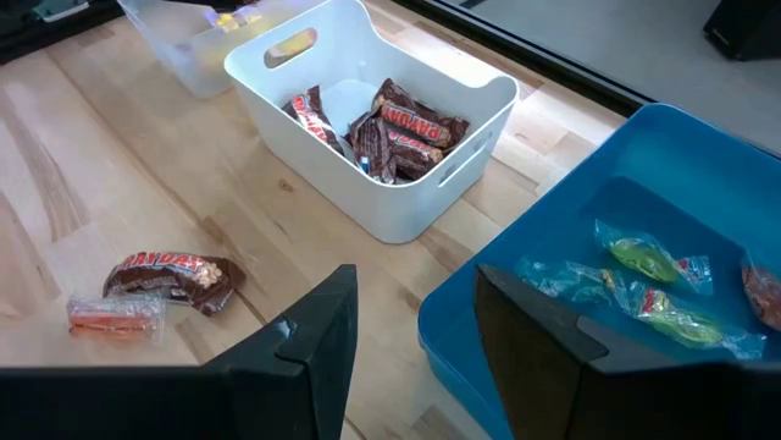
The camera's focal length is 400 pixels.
- Checking alignment with the blue bin @ (x=635, y=281): does the arm go left or right?
- Right.
- Where does the brown bar @ (x=172, y=275) sit laterally compared with the fingertips?
- Left: 155 mm.
- What's the remaining forward stroke to the brown bar @ (x=172, y=275)?
- 137 mm.
